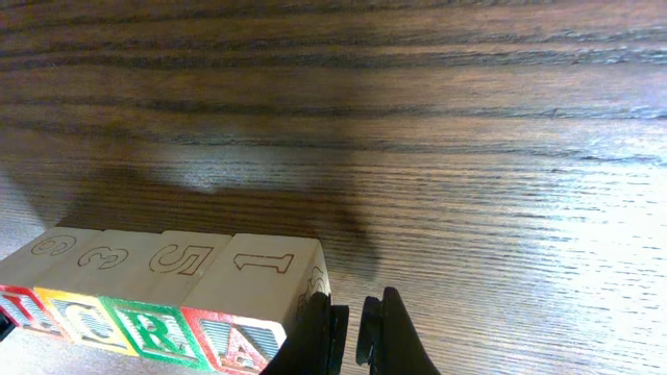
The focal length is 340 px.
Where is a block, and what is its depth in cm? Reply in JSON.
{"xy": [267, 272], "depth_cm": 9.4}
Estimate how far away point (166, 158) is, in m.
0.103
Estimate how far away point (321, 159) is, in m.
0.088
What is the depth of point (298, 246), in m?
0.101
